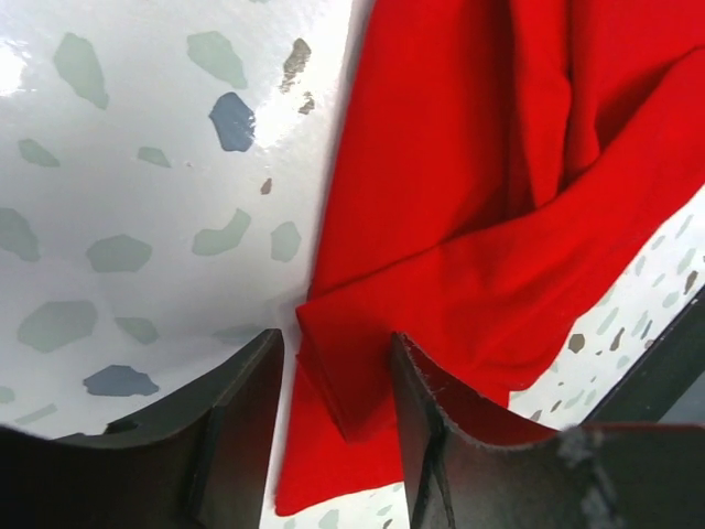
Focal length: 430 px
The camera is separated from the point at (470, 154) by sixteen centimetres.
Of the two, the point at (268, 447) and the point at (294, 363), the one nearest the camera is the point at (268, 447).
The point at (459, 56) and the point at (294, 363) are twelve centimetres apart.
The point at (107, 310) and the point at (268, 447) are six centimetres apart.
Between the point at (111, 440) and the point at (459, 56), the object deeper in the scene is the point at (459, 56).
The estimated depth of the point at (636, 301) from the camera is twenty-eight centimetres.
Seen from the camera, the point at (107, 310) lies at a depth of twelve centimetres.
From the point at (111, 440) to the point at (636, 301) it is thirty-one centimetres.
